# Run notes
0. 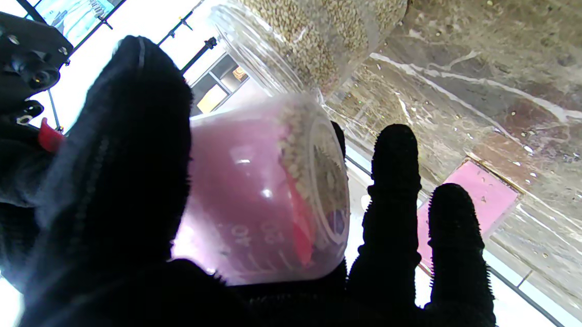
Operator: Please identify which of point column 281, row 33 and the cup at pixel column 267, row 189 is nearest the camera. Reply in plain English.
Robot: That would be the cup at pixel column 267, row 189.
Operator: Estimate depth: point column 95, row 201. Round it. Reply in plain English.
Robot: I'd estimate 2 inches.
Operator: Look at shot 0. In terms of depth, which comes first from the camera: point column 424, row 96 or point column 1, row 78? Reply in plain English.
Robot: Going with point column 1, row 78.
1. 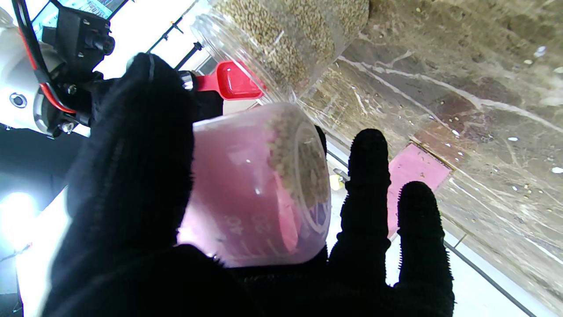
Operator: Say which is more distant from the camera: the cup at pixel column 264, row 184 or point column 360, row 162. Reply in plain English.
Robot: Looks like point column 360, row 162.
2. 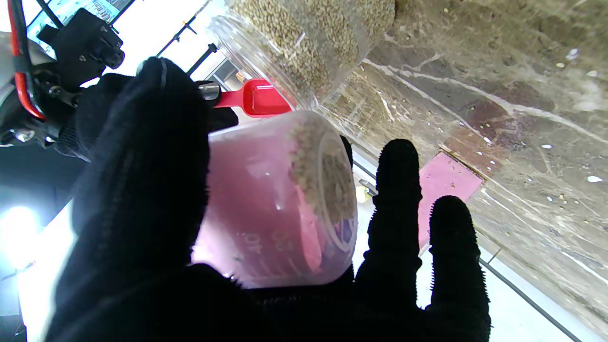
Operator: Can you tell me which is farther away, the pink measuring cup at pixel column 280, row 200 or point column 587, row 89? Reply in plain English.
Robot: Point column 587, row 89 lies farther out.
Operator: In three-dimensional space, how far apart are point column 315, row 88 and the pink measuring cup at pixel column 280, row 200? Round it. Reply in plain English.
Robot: approx 4 inches
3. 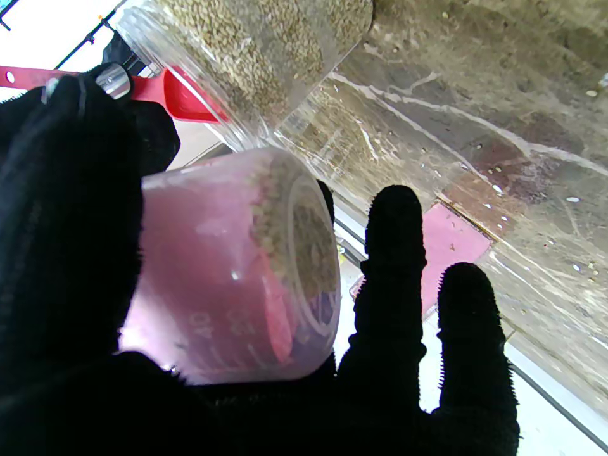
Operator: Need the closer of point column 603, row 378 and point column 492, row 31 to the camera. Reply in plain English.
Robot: Looks like point column 492, row 31.
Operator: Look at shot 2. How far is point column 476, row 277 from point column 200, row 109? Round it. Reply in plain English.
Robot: They're about 5 inches apart.
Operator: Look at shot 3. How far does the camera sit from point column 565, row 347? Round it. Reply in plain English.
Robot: 14 inches from the camera.
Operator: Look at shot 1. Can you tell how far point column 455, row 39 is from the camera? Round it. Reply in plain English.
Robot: Somewhere near 5 inches.
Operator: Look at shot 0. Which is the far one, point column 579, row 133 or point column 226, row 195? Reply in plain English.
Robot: I'd go with point column 579, row 133.
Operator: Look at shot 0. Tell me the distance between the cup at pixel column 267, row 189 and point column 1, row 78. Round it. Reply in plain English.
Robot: It's about 7 inches.
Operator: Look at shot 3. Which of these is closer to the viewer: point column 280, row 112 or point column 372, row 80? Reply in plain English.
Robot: Point column 280, row 112 is closest.
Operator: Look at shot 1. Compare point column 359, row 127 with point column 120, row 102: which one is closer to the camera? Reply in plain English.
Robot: Pretty sure it's point column 120, row 102.
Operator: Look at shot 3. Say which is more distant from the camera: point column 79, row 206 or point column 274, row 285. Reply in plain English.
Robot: Point column 274, row 285 lies farther out.
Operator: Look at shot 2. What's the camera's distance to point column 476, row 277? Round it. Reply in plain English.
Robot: Around 5 inches.
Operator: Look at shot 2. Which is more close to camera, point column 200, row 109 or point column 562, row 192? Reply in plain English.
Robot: Closer: point column 200, row 109
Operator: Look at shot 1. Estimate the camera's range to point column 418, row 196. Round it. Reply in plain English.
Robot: I'd estimate 5 inches.
